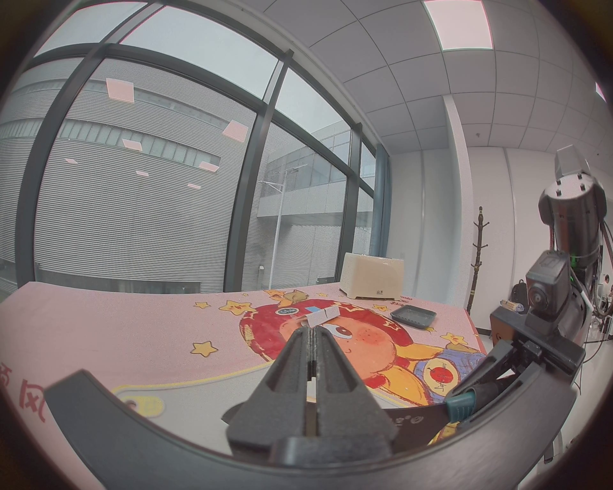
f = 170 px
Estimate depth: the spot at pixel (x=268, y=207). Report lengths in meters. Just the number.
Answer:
1.324
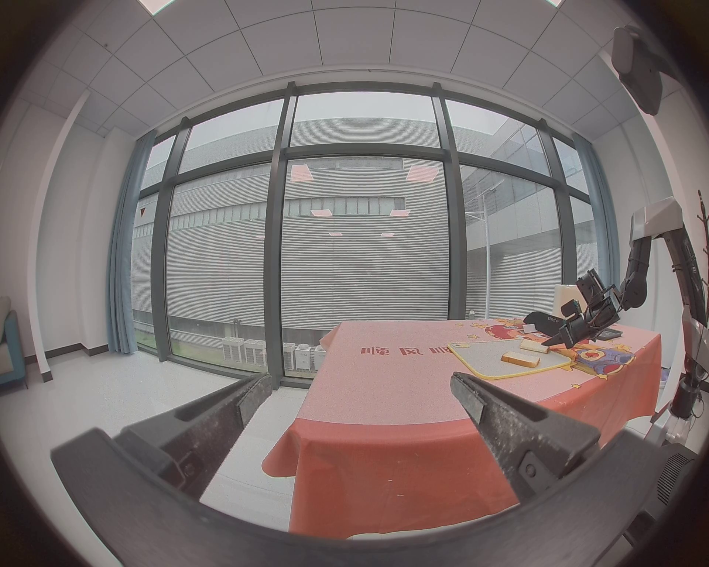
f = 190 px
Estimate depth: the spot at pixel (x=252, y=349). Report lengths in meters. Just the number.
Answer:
1.494
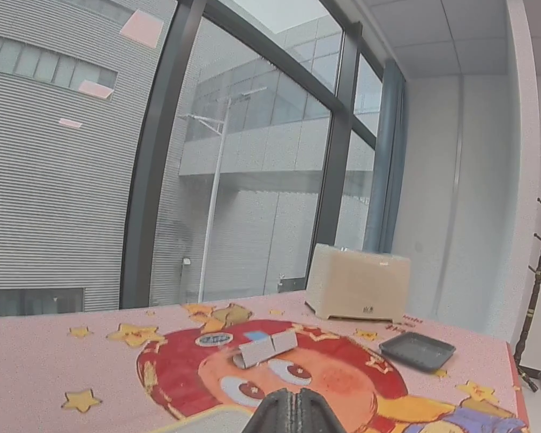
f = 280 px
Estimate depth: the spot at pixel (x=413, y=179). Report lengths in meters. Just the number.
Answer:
2.744
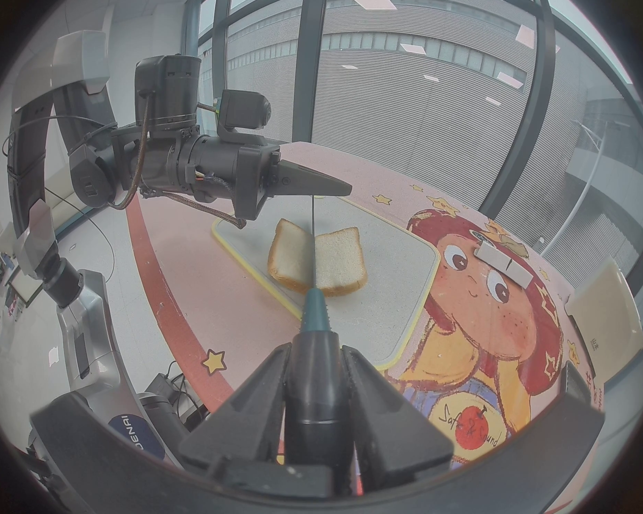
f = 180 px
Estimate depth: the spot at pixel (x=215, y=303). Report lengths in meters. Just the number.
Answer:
0.141
